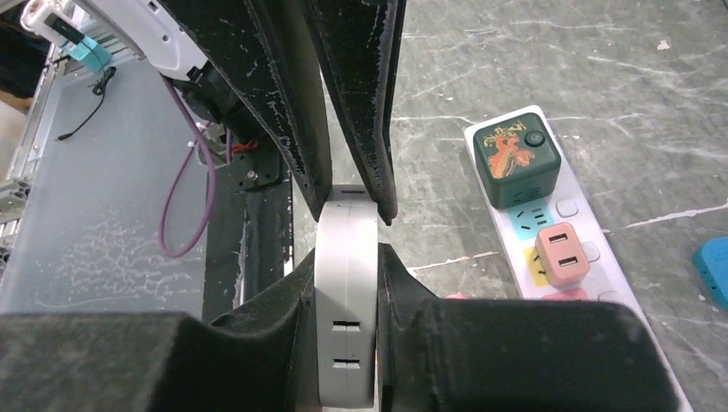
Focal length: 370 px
> Poking the strip at (592, 283) so it moves away from the image's vertical centre line: left or right side?
left
> If the flat grey-white adapter plug at (346, 283) and the orange USB adapter at (562, 256) exchange spots in this image, where does the orange USB adapter at (562, 256) sit relative to the flat grey-white adapter plug at (346, 283), right or left?
left
> Is it wrong to say the flat grey-white adapter plug at (346, 283) isn't to the left of the dark green cube at (515, 159)?
yes
> If the true camera distance of the flat grey-white adapter plug at (346, 283) were mistakenly recorded as the distance of the orange USB adapter at (562, 256), would the recorded value for the orange USB adapter at (562, 256) be too low or too high?
too low
> If the orange USB adapter at (562, 256) is the target, which direction of camera turn would correct the aim, right or left?
right
